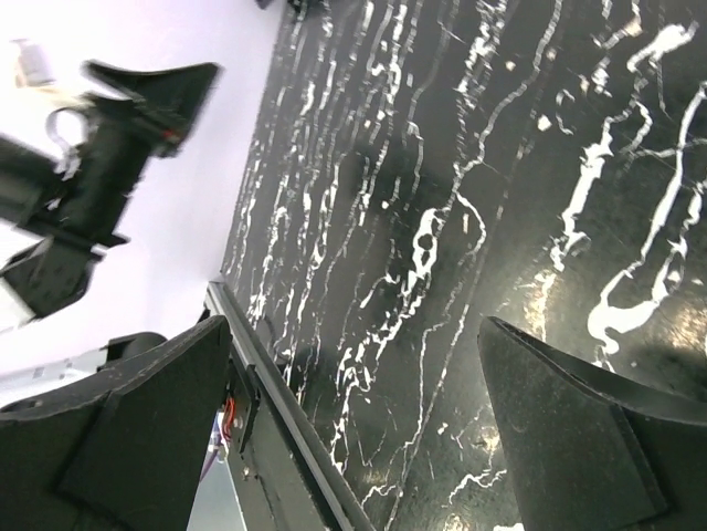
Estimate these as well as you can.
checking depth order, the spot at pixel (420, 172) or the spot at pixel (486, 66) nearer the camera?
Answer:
spot at pixel (486, 66)
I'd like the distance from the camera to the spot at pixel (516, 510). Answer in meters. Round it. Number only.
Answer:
0.19
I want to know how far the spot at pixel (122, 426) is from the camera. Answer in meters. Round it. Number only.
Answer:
0.08
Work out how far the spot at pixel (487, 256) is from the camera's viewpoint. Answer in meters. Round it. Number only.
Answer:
0.23
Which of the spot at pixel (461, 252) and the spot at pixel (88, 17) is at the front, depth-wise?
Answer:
spot at pixel (461, 252)
